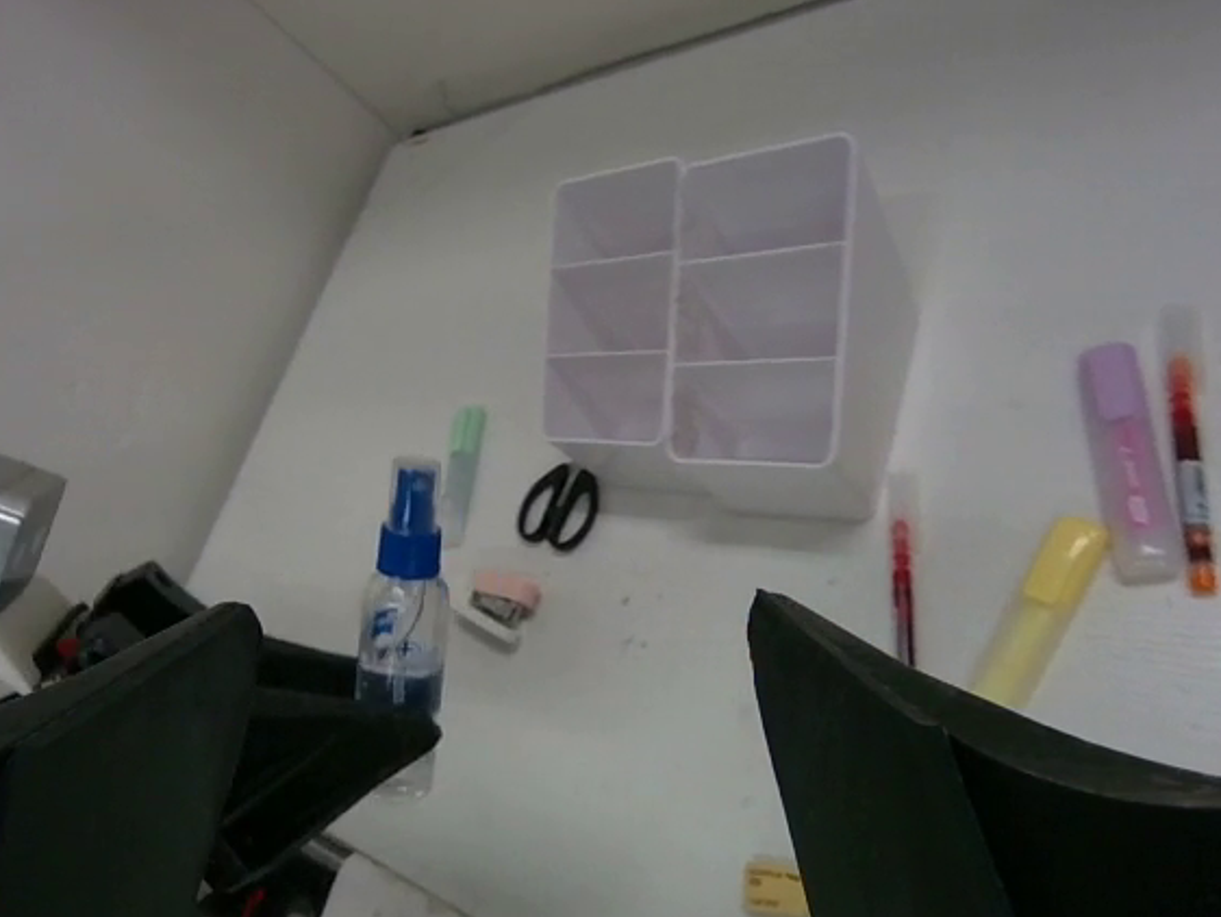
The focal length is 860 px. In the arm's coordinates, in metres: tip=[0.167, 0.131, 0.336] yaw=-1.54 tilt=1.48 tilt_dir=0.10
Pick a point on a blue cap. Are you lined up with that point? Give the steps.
Blue cap: pixel (409, 542)
Where the gripper would land if it went straight down: (970, 881)
Offset right in the image ≈ -0.099 m
Offset up in the image ≈ 0.087 m
Image right, in the arm's axes = (cos(yaw), sin(yaw)) = (cos(-1.54), sin(-1.54)) = (0.031, -1.000)
Image up, in the arm's axes = (-sin(yaw), cos(yaw)) = (1.000, 0.031)
Move = offset right * image right + offset up * image up = -0.099 * (0.031, -1.000) + 0.087 * (1.000, 0.031) = (0.084, 0.102) m
Target = tip + move = (0.167, 0.131) + (0.084, 0.102) = (0.251, 0.233) m
Length of the move = sqrt(0.084^2 + 0.102^2) = 0.132 m
Lined up (within 0.02 m)? 0.132 >= 0.02, so no
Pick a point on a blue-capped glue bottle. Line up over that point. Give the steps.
Blue-capped glue bottle: pixel (405, 624)
Where the gripper would land if it went straight down: (970, 881)
Offset right in the image ≈ -0.113 m
Offset up in the image ≈ 0.066 m
Image right, in the arm's axes = (cos(yaw), sin(yaw)) = (cos(-1.54), sin(-1.54)) = (0.031, -1.000)
Image up, in the arm's axes = (-sin(yaw), cos(yaw)) = (1.000, 0.031)
Move = offset right * image right + offset up * image up = -0.113 * (0.031, -1.000) + 0.066 * (1.000, 0.031) = (0.062, 0.115) m
Target = tip + move = (0.167, 0.131) + (0.062, 0.115) = (0.229, 0.246) m
Length of the move = sqrt(0.062^2 + 0.115^2) = 0.131 m
Lined up before moving (within 0.02 m)? 0.131 >= 0.02, so no
